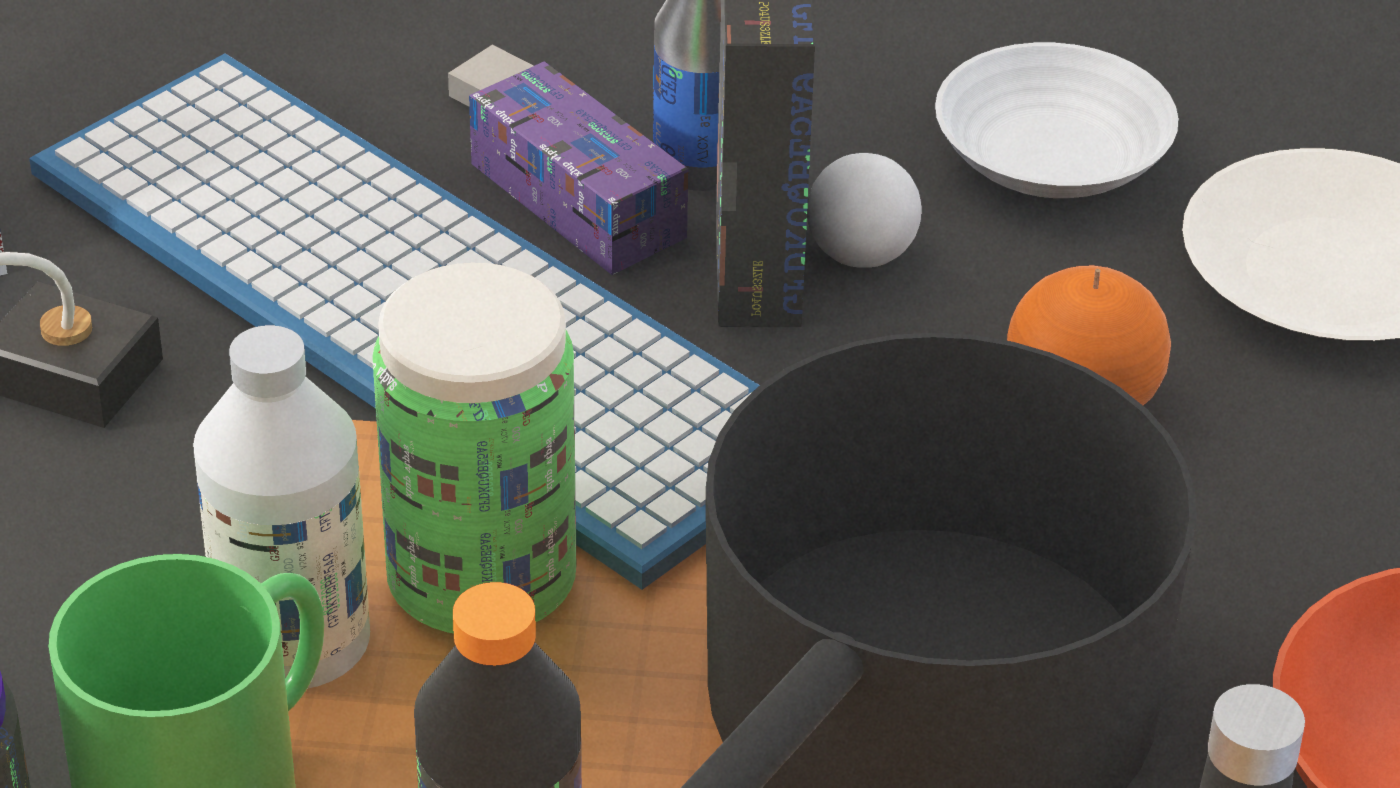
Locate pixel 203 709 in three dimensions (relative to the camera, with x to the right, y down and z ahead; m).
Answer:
(-0.189, 0.120, 1.243)

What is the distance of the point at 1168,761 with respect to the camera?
137.9 cm

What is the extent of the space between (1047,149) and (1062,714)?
1.584 feet

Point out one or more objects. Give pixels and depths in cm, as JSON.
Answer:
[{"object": "box", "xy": [579, 167], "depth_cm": 161.2}, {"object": "mug", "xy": [178, 661], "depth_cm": 134.1}]

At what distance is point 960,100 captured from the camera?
5.585 feet

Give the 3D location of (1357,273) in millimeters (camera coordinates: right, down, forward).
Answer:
(327, -60, 1624)

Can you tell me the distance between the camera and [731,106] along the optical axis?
4.934ft

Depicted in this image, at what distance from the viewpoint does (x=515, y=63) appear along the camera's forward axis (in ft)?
5.66

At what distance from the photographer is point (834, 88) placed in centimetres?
174.3

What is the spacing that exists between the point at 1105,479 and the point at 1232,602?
0.09 m

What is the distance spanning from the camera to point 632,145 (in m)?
1.63

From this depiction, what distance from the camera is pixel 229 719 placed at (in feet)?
4.11

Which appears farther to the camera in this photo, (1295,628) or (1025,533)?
(1025,533)

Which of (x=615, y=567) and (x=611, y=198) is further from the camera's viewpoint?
(x=611, y=198)

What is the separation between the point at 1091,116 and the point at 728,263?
10.20 inches

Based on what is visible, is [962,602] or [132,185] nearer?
[962,602]

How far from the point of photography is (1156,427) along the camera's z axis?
1.36 meters

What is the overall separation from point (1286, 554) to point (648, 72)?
1.543 feet
